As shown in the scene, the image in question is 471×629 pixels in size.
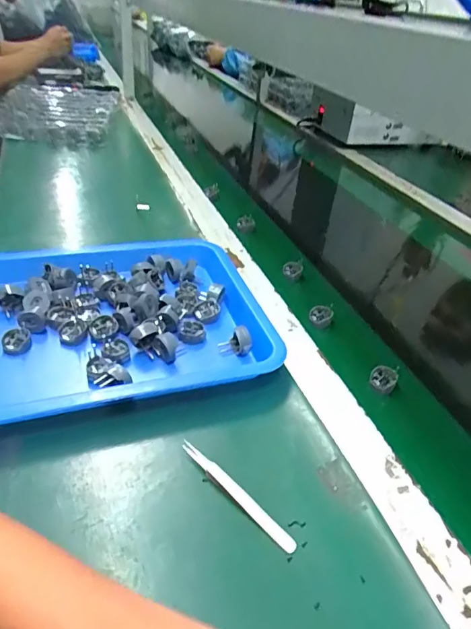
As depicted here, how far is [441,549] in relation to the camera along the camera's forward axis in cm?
32.6

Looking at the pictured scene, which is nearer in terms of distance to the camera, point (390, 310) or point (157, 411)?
point (157, 411)

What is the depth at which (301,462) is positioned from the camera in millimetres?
369

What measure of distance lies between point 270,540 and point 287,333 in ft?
0.799

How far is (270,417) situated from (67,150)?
2.767 ft

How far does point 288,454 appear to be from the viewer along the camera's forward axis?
1.231 ft

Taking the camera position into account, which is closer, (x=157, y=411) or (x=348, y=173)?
(x=157, y=411)

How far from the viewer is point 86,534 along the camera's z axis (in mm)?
314

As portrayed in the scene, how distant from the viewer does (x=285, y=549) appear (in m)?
0.314

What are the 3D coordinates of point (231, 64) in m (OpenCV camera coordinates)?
(-0.018, -1.002, 1.830)

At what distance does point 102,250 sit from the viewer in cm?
57.9

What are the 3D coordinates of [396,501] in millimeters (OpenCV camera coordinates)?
(125, 145, 354)

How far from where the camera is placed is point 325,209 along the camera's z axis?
51.24 inches

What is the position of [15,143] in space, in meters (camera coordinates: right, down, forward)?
(-0.503, -0.389, 1.042)

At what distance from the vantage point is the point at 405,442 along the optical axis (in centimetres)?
59.5

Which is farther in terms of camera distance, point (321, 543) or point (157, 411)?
point (157, 411)

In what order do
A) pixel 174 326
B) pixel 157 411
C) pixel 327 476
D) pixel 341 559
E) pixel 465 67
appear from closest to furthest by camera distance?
1. pixel 341 559
2. pixel 327 476
3. pixel 157 411
4. pixel 174 326
5. pixel 465 67

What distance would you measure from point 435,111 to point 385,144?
1.031 feet

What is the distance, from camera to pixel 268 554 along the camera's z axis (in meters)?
0.311

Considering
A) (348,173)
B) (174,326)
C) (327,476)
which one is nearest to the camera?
(327,476)

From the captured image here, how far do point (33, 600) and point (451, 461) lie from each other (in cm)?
50.5

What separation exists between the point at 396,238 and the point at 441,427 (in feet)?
3.007

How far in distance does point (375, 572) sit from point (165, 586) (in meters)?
0.139
